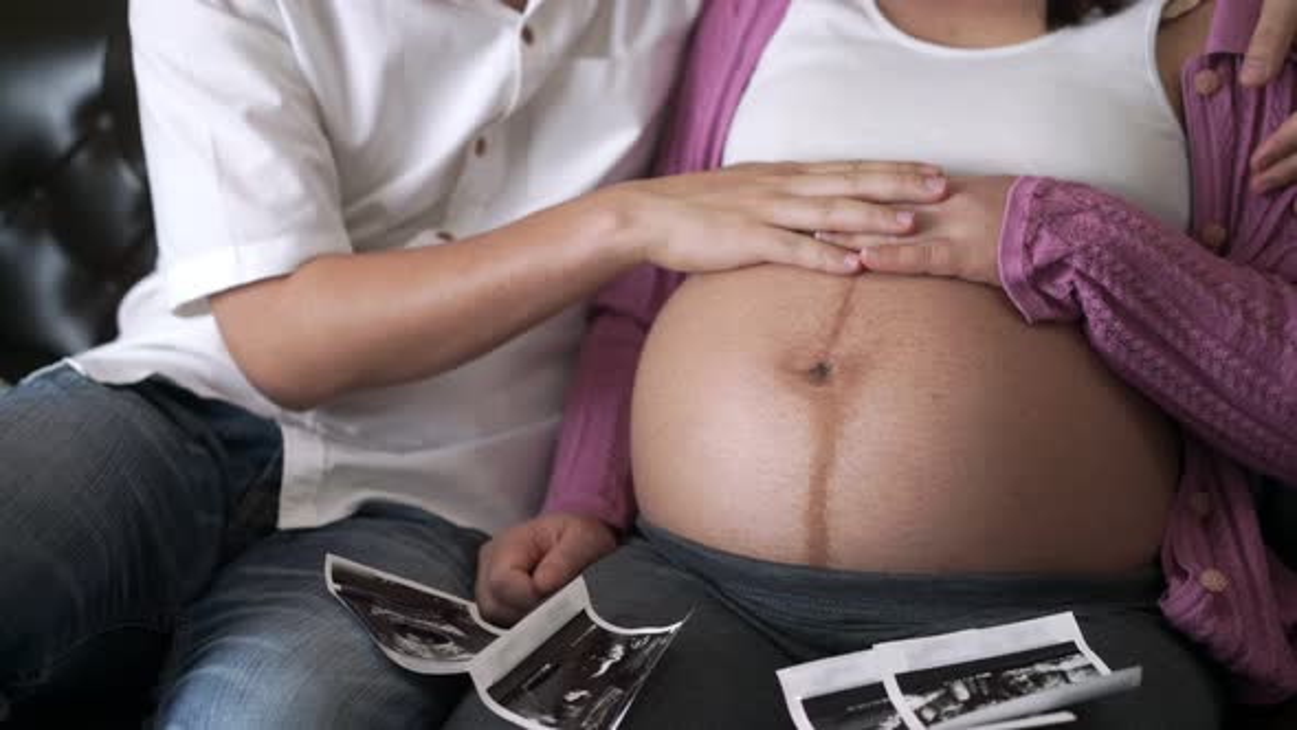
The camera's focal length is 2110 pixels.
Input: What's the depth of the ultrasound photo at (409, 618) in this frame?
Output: 115.7 cm.
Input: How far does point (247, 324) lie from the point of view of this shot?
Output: 123.6 cm.
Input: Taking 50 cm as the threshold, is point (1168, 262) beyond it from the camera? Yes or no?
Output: Yes.
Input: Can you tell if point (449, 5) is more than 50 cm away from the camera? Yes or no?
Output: Yes.
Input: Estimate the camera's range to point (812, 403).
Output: 115.3 cm.
